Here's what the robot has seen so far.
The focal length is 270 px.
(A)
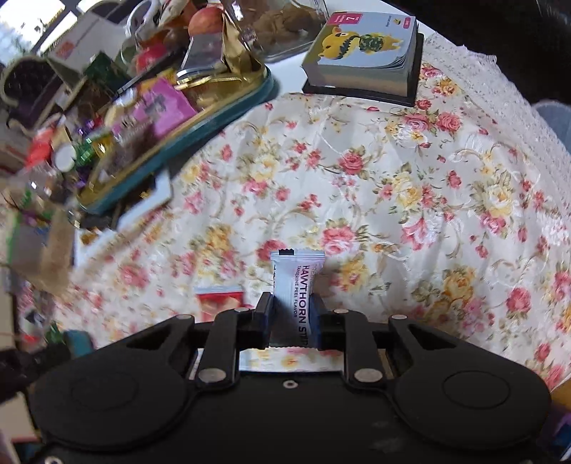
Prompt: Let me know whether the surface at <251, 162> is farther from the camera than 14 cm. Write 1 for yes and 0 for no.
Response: 1

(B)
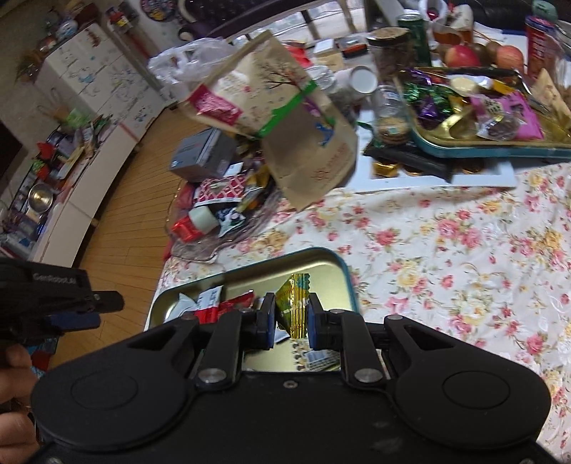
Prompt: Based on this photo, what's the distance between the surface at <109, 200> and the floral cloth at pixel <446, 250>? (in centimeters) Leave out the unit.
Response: 199.2

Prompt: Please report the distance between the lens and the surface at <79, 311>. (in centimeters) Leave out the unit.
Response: 12.1

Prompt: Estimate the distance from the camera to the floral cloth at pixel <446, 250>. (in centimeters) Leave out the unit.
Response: 26.6

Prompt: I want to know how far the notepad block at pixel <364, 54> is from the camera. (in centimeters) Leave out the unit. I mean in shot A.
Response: 21.7

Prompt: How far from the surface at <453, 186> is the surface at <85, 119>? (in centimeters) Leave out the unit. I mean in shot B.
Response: 227.5

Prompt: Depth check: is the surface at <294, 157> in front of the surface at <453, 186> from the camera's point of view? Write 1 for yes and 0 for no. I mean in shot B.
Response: 0

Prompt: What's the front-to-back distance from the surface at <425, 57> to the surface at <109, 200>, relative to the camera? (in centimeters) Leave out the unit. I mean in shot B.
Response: 119.1

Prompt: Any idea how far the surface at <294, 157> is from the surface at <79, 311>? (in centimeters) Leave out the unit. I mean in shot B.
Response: 29.5

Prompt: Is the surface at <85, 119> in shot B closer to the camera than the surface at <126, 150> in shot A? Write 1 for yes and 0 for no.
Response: 0

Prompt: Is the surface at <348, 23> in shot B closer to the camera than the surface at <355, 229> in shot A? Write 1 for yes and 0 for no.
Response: 0

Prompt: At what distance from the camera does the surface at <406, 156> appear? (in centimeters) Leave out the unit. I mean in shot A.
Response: 20.8

